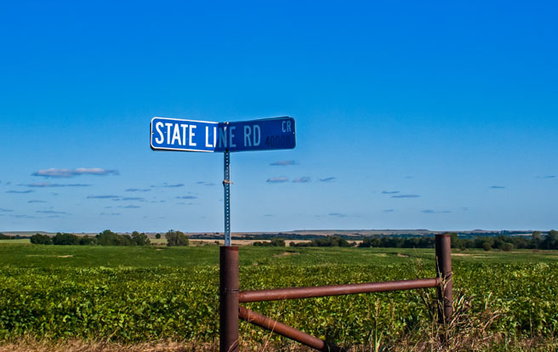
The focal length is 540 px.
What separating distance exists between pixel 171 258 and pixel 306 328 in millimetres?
25925

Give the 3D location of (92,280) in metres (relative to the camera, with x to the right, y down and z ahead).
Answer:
(-4.93, 2.75, 13.96)

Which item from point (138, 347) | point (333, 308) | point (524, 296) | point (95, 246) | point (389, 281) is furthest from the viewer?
point (95, 246)

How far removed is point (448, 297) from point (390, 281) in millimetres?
703

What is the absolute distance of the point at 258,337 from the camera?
7.24 meters

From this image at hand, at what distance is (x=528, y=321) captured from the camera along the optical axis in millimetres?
8500

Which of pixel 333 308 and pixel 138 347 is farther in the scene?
pixel 333 308

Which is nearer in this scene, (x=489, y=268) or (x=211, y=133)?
(x=211, y=133)

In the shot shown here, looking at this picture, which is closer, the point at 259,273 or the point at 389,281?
the point at 389,281

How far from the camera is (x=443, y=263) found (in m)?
4.65

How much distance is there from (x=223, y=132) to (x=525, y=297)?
7079mm

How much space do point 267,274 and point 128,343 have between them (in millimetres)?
8461

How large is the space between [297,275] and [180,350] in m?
8.72

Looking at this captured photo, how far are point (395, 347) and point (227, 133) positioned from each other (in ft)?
9.01

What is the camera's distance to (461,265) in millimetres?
20374

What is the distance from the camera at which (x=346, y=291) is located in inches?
149

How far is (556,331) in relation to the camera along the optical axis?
8229 millimetres

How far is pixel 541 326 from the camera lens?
24.6 feet

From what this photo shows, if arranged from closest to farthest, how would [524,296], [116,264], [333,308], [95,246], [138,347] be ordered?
[138,347], [333,308], [524,296], [116,264], [95,246]

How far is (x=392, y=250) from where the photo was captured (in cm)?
3865

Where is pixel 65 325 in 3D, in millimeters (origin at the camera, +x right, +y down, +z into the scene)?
(-3213, 2242, 7916)

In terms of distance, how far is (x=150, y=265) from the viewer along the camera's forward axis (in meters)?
27.1

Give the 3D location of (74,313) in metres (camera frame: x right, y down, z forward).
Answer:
(-3.12, 2.10, 8.05)
